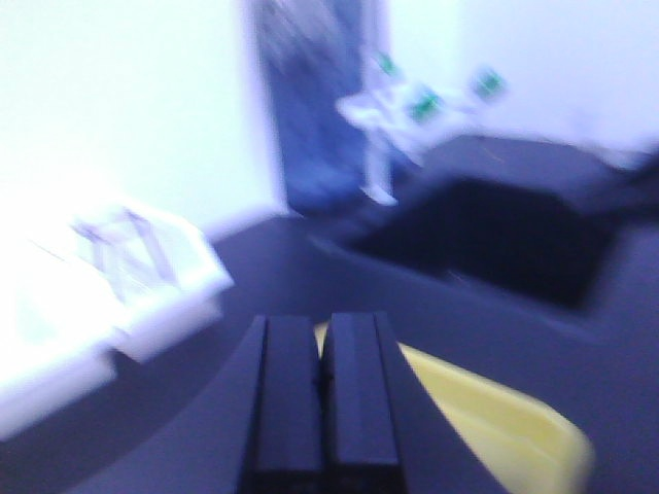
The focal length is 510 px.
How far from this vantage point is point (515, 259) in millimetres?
1037

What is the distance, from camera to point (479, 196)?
1.098 m

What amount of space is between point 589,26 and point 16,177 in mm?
1183

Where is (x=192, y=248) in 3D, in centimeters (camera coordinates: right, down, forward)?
(-16.6, 3.2, 67.0)

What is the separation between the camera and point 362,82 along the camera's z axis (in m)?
1.044

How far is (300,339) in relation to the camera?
0.108 metres

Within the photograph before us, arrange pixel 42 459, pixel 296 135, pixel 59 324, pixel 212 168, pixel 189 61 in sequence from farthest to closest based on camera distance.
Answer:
pixel 296 135 → pixel 212 168 → pixel 189 61 → pixel 59 324 → pixel 42 459

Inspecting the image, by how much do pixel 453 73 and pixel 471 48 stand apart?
0.079 meters

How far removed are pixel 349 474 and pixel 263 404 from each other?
0.020 metres

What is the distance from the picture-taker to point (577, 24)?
3.844 ft

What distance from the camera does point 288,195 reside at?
1.012m

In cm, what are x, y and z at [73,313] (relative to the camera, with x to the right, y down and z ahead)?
(-26.2, 9.5, 54.8)

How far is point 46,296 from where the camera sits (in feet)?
2.019

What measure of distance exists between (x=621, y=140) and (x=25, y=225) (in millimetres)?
1258

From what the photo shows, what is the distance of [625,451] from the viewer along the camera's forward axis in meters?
0.442

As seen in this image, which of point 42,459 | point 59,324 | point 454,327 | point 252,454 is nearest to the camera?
point 252,454

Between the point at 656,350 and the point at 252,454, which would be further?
the point at 656,350

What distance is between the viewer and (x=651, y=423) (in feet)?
1.536

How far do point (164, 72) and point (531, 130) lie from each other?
0.970 meters

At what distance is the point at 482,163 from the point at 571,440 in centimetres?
85.4

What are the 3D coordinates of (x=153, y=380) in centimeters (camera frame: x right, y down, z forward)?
(-17.3, 16.4, 53.6)

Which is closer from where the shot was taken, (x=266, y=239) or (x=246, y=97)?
(x=266, y=239)
